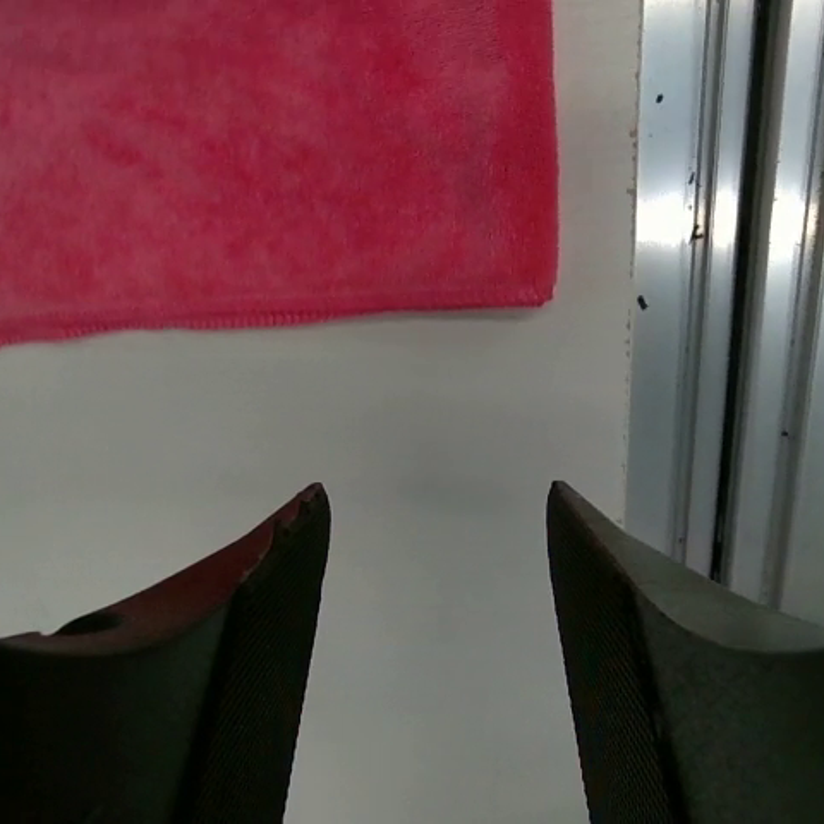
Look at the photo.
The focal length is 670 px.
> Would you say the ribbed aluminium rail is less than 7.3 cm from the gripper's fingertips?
no
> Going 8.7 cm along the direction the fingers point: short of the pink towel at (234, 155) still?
yes
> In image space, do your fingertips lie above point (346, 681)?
yes
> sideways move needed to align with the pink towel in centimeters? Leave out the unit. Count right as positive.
-7.5
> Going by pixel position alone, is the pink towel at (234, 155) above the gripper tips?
yes
